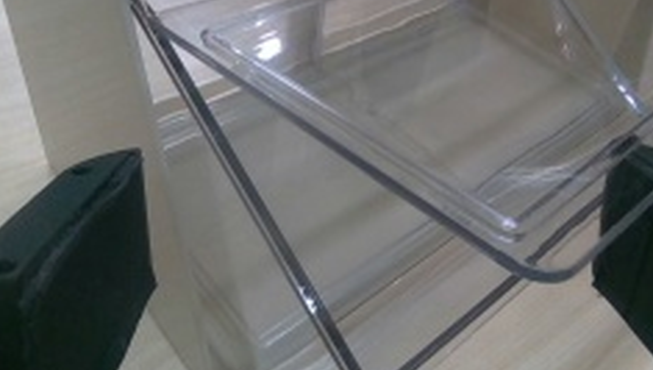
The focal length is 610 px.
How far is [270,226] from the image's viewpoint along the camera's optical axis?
115 millimetres

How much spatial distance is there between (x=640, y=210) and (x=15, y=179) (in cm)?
22.5

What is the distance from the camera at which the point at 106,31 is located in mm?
130

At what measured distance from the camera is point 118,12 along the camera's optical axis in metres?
0.120

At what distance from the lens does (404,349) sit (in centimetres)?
21.0

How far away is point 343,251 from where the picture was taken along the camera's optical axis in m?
0.233

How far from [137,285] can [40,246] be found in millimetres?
26

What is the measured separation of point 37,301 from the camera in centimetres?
6.5

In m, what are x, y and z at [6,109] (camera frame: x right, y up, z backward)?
(-0.141, 0.033, -0.261)

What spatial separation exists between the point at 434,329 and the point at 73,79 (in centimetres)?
14.4

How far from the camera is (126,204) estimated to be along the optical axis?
0.088m

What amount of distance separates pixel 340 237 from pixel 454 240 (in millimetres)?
46

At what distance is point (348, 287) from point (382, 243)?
26 millimetres

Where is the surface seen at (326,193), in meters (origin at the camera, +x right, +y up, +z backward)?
(0.000, -0.003, -0.252)

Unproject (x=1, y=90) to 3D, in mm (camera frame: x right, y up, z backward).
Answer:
(-148, 43, -269)

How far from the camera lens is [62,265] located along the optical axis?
0.070 metres

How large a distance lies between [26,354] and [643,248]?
81 millimetres

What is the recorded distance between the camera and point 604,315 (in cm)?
22.9
